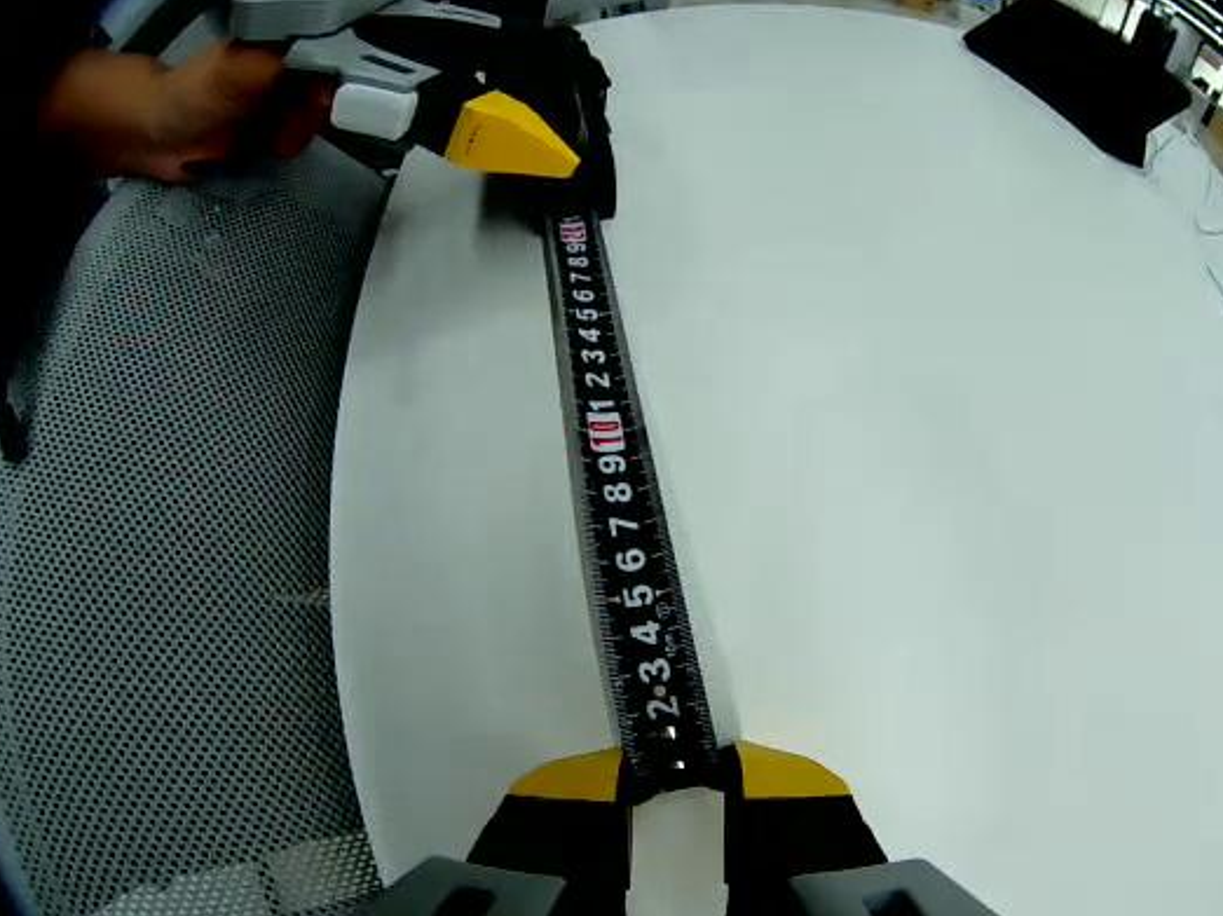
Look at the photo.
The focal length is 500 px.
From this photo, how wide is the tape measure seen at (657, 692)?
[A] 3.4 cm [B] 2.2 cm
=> B
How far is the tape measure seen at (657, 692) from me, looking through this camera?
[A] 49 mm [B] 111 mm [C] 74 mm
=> B
